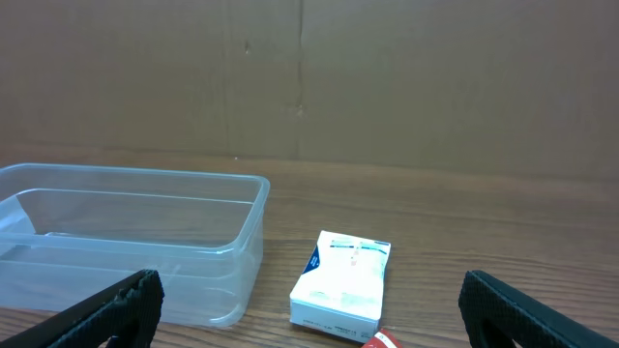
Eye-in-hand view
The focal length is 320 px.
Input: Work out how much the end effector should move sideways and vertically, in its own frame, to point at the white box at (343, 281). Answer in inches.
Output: 1.3 inches to the right, 5.7 inches down.
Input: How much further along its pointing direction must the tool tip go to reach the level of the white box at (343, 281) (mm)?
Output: 155 millimetres.
